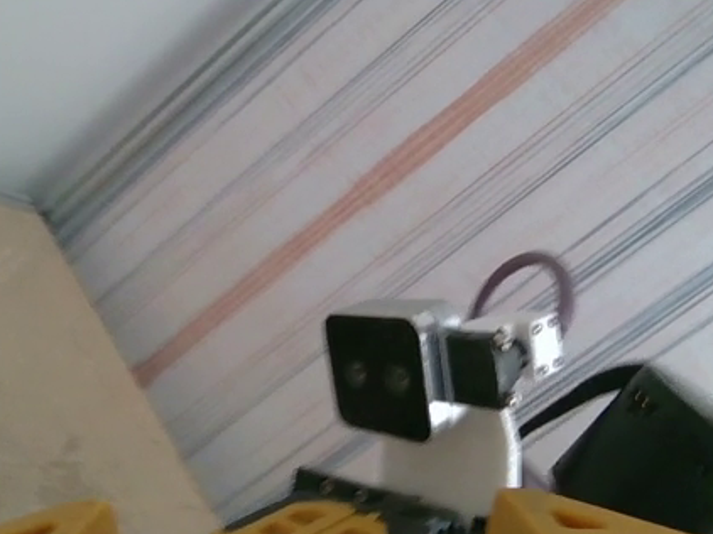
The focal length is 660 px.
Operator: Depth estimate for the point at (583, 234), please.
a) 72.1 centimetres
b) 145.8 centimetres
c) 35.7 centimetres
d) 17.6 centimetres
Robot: a)
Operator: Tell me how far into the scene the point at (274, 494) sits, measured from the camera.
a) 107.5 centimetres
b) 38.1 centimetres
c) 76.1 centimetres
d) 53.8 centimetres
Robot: c)
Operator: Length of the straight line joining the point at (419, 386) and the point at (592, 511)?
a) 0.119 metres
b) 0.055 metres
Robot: a)
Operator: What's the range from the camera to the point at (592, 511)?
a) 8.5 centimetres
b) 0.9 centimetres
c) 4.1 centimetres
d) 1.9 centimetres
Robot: a)
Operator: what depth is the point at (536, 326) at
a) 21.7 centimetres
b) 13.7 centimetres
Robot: a)
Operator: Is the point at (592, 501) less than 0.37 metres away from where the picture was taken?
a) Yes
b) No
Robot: a)
